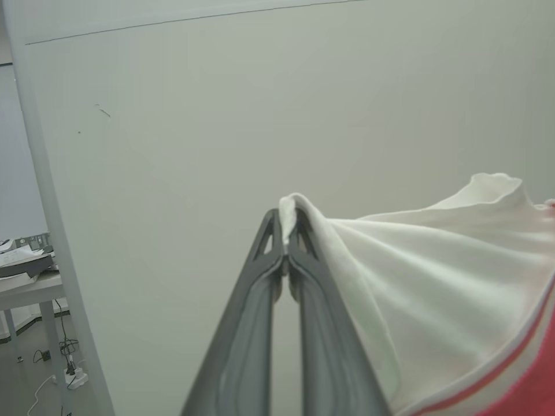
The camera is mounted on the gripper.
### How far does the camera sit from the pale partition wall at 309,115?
52.4 cm.

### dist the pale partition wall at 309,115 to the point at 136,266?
42.9 cm.

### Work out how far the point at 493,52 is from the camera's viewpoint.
54.2 cm.

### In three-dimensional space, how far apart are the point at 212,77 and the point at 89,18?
22.6 cm.

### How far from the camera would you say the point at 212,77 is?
48.8 cm.

